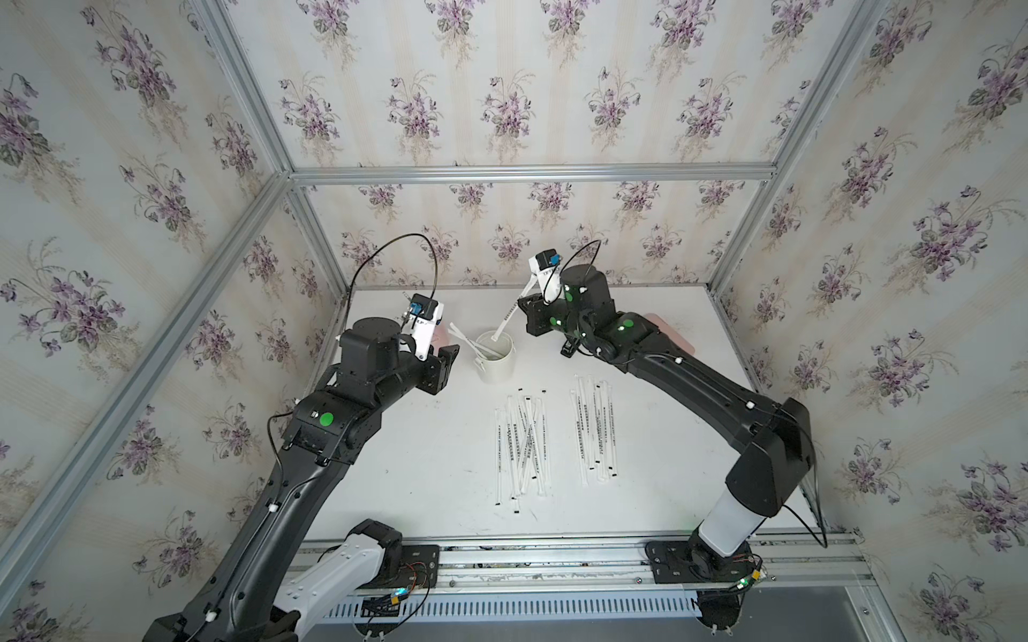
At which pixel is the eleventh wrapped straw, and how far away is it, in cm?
(544, 410), 95.7 cm
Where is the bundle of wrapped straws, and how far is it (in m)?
(486, 352), 0.970 m
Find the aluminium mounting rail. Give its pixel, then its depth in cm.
(804, 567), 76.1 cm
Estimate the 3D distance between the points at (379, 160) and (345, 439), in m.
0.768
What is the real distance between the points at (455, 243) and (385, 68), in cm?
45.8
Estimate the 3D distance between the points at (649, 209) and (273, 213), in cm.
93.8
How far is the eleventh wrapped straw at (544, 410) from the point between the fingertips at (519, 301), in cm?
31.3
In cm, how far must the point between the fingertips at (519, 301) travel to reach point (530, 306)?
10.9
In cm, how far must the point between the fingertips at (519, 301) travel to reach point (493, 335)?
14.0
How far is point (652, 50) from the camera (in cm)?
80.5
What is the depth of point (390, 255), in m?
1.160
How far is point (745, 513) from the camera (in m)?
0.539
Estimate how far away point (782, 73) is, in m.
0.825
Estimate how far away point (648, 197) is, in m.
1.061
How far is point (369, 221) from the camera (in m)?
1.082
